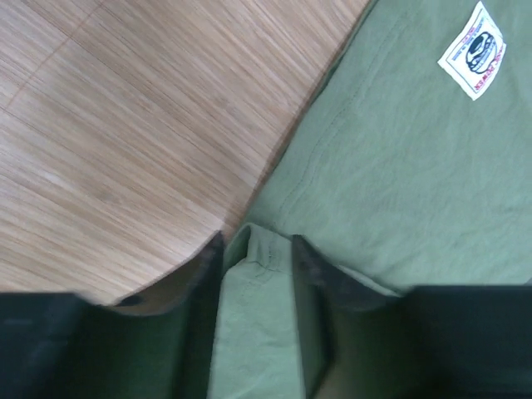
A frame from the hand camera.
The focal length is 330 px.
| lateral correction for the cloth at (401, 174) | right 89 millimetres |
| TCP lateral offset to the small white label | right 130 millimetres |
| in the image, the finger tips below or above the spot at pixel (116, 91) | below |
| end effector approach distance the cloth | 62 millimetres |
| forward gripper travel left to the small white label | 110 millimetres |
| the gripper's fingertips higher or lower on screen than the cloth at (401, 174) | lower |
